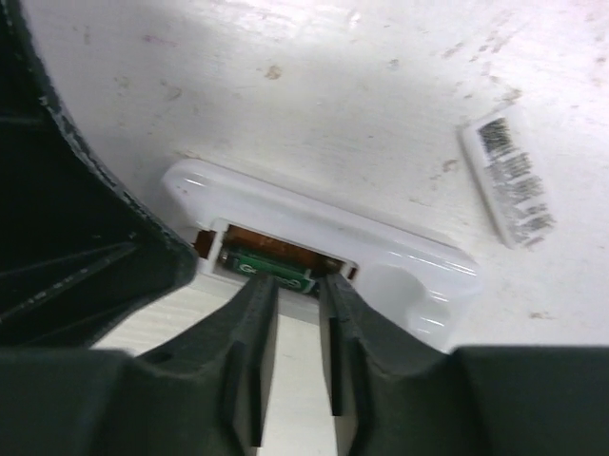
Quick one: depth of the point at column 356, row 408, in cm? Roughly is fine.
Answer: 7 centimeters
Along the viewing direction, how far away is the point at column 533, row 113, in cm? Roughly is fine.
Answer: 16 centimeters
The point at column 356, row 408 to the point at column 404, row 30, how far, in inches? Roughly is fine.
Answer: 5 inches
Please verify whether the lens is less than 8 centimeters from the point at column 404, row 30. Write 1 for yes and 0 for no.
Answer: 0
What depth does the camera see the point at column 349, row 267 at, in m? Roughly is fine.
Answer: 0.16 meters
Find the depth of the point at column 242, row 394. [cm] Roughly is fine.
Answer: 8 centimeters
